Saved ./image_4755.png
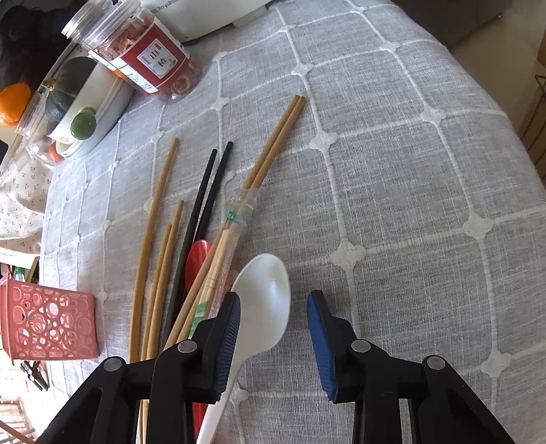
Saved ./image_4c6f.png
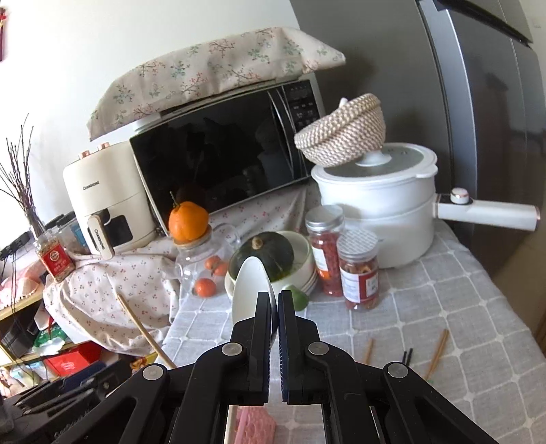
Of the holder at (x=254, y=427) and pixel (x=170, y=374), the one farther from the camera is the holder at (x=254, y=427).
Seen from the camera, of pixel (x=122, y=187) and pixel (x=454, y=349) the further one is pixel (x=122, y=187).
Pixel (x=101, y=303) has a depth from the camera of 0.550 meters.
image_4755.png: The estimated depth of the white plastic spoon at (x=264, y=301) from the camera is 0.121 meters.
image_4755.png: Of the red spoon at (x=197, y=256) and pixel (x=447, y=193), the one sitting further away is the red spoon at (x=197, y=256).
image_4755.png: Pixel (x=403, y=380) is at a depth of 0.061 meters.
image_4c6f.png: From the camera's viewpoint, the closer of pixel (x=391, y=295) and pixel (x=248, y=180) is pixel (x=391, y=295).
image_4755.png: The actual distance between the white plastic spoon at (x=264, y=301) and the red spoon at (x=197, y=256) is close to 0.053 meters.
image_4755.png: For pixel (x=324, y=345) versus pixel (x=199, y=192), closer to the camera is pixel (x=324, y=345).
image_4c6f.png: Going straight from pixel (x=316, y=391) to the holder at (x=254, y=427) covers 0.188 meters.
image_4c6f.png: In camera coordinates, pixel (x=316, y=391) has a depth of 0.063 meters.
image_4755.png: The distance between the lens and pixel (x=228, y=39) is 0.212 meters.
